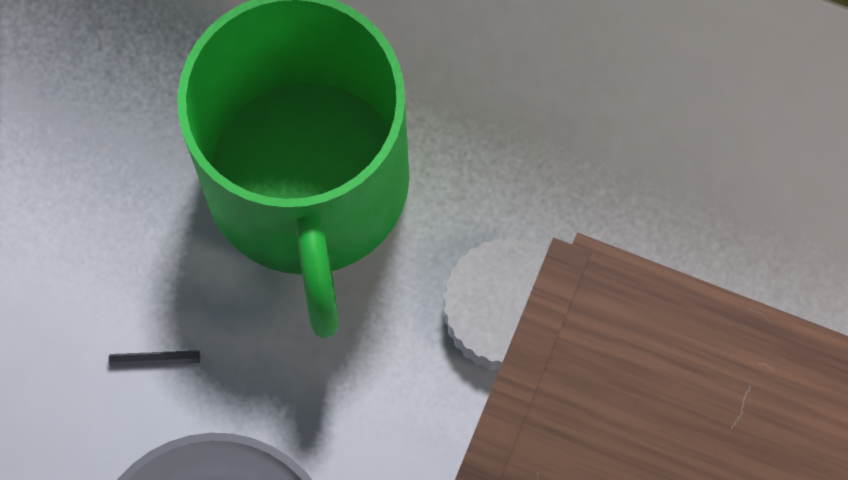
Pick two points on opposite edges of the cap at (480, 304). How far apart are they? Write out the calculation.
True span ~ 4.7 cm
Edge pixels: (462, 351), (508, 238)
Apparent span = sqrt((508 - 462)**2 + (351 - 238)**2) = 122 px
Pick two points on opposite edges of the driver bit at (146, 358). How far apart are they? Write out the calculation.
True span ~ 3.5 cm
Edge pixels: (108, 360), (199, 356)
Apparent span = sqrt((199 - 108)**2 + (360 - 356)**2) = 91 px
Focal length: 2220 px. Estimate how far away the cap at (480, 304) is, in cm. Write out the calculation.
Depth = focal length * true span / apparent span = 2220 * 4.7 / 122 = 85.5 cm
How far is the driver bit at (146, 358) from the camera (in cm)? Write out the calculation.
Depth = focal length * true span / apparent span = 2220 * 3.5 / 91 = 85.4 cm
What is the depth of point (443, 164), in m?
0.872
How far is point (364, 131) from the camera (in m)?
0.872
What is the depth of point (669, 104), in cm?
87.8
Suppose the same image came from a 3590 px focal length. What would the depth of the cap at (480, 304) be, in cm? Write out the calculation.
Depth = focal length * true span / apparent span = 3590 * 4.7 / 122 = 138.3 cm
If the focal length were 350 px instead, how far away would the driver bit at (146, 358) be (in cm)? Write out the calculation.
Depth = focal length * true span / apparent span = 350 * 3.5 / 91 = 13.5 cm
